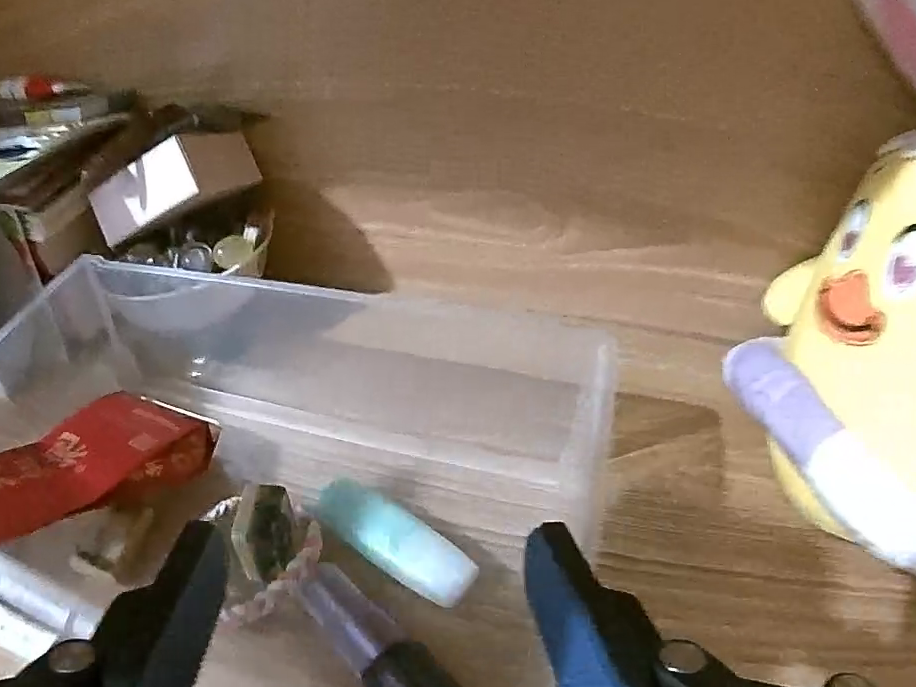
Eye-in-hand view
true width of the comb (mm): Comb not visible
